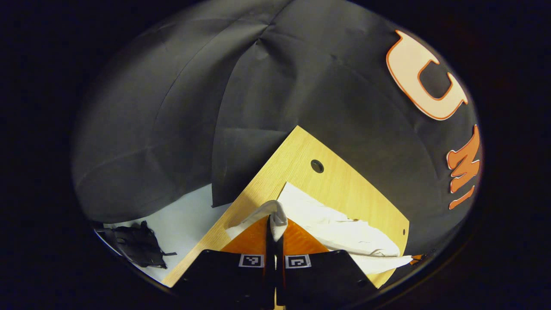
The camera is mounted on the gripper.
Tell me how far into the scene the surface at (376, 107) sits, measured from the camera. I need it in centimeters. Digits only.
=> 33.4
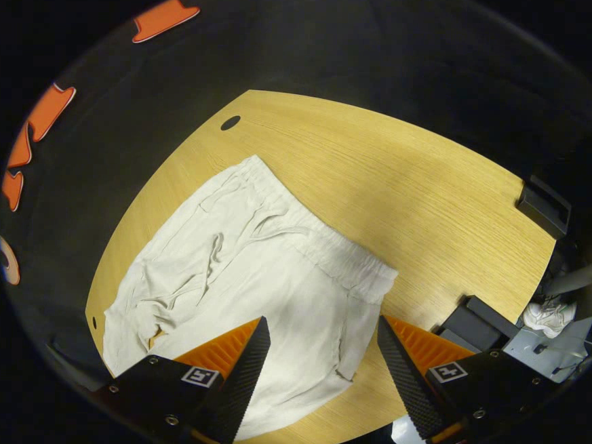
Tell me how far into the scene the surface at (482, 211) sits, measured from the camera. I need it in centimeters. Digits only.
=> 18.7
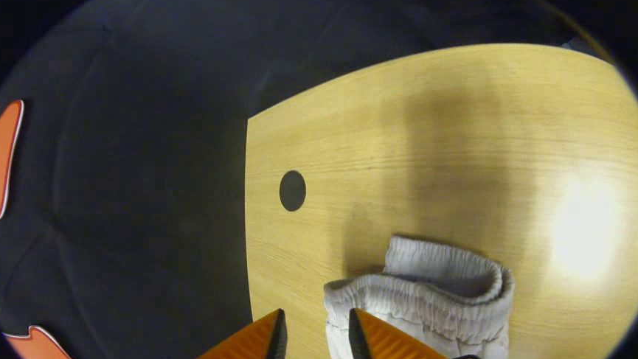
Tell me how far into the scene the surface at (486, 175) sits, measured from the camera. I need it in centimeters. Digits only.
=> 15.9
